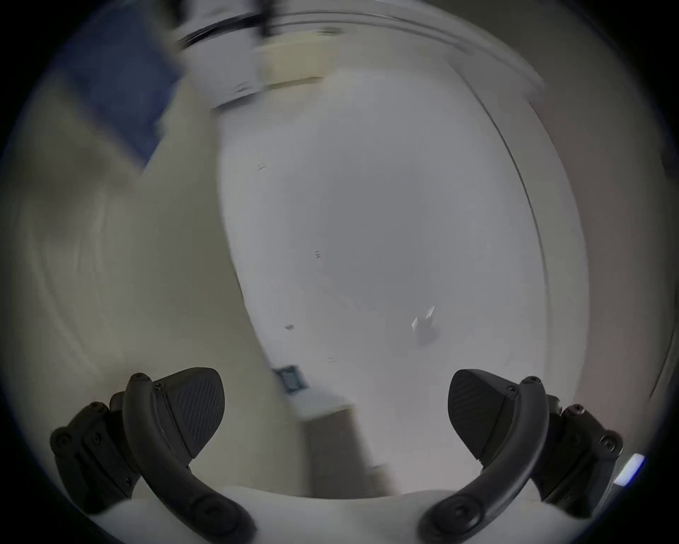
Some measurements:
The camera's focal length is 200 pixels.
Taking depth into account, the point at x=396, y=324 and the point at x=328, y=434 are seventy-six centimetres apart.
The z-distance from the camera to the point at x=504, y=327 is one hundred twenty-nine centimetres.
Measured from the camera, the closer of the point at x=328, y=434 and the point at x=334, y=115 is the point at x=328, y=434.
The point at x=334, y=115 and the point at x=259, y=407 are one hundred seventy-eight centimetres apart.
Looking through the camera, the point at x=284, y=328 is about one hundred nine centimetres away.
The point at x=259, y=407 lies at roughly sixty-four centimetres from the camera.
